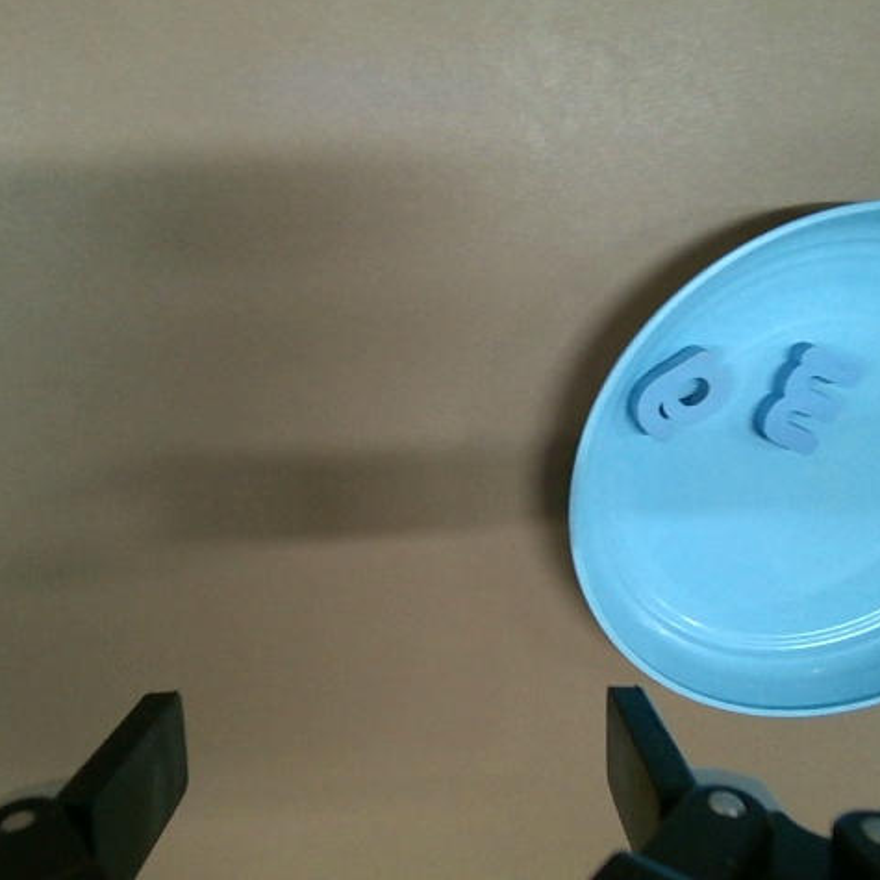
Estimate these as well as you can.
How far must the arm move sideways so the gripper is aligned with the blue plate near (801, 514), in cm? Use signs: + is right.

14.9

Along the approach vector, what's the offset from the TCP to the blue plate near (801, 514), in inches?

4.4

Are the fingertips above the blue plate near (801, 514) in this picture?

no

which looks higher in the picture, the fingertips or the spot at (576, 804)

the fingertips

